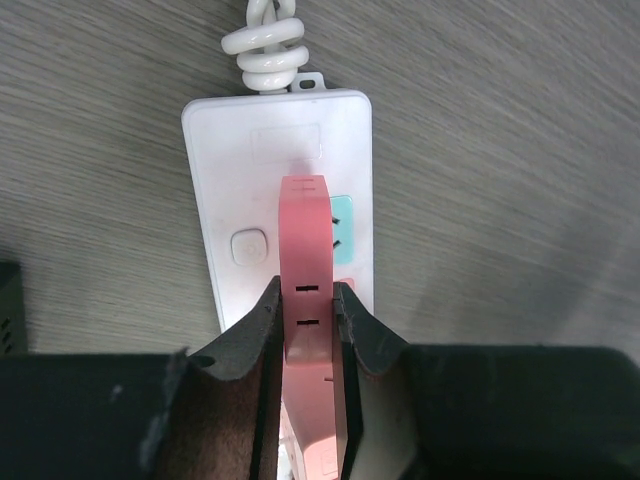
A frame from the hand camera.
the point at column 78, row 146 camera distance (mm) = 167
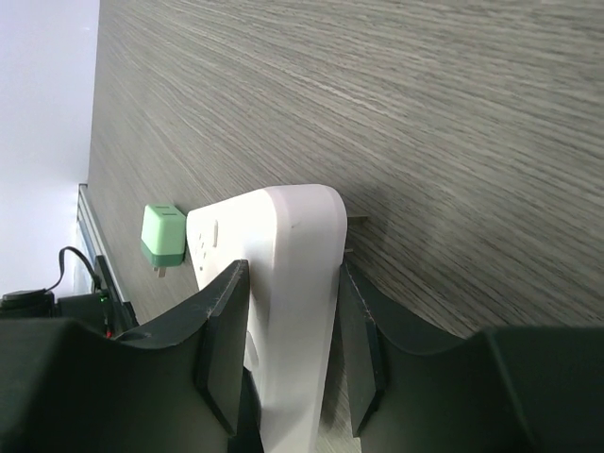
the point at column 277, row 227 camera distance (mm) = 127
